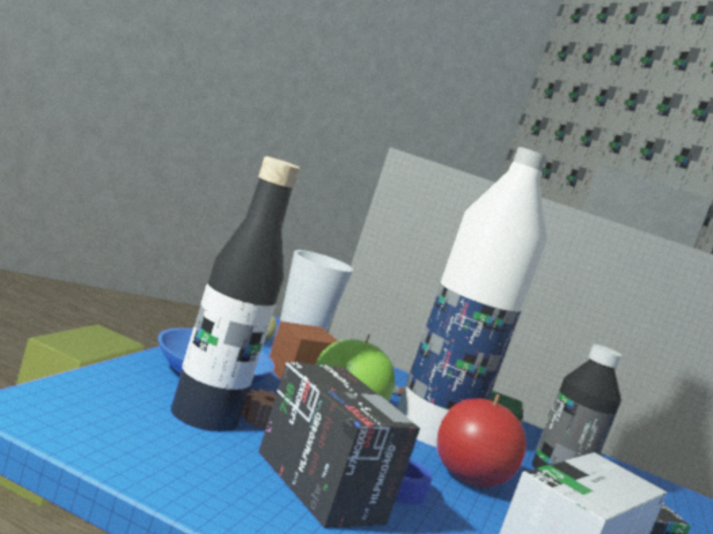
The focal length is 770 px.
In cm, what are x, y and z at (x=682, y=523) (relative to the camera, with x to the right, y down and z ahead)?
(30.1, 23.7, 70.3)

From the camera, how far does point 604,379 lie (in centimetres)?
77.3

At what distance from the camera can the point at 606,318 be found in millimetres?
1224

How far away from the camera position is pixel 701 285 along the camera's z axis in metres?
1.18

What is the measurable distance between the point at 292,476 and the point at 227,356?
0.11m

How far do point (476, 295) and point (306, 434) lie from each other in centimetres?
25.0

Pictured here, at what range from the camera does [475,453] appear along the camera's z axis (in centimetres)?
67.5

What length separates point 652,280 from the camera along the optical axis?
1199 millimetres

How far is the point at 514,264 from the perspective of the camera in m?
0.75

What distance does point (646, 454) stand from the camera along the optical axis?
1217 millimetres

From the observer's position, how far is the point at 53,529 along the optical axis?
6.456ft

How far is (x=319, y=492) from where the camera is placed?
0.56 metres

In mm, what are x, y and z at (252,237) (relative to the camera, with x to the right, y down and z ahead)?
(-85, -24, 627)

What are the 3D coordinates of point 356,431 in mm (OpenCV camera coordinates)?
(0, 115, 537)

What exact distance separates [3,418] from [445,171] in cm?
88.3

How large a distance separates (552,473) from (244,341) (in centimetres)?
26.7

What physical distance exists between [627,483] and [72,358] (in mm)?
1653

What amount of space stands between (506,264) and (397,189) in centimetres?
59.9
